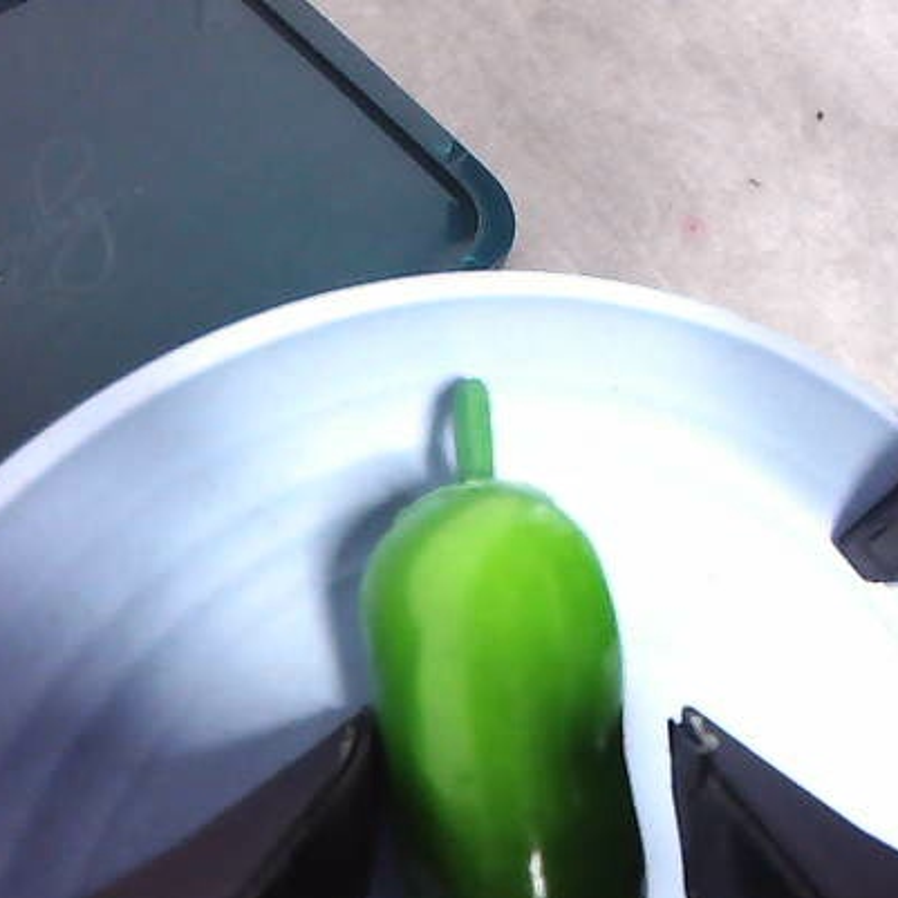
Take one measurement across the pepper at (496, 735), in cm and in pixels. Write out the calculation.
Actual span ≈ 2.9 cm
Edge pixels: (383, 750), (621, 719)
Apparent span = √((621 - 383)² + (750 - 719)²) = 240 px
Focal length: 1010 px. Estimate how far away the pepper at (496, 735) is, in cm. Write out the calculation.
Depth = focal length · actual span / apparent span = 1010 · 2.9 / 240 = 12.2 cm
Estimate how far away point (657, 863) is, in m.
0.15
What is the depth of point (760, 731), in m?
0.17
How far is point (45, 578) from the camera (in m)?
0.12
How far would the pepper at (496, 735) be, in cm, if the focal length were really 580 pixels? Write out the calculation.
Depth = focal length · actual span / apparent span = 580 · 2.9 / 240 = 7.0 cm
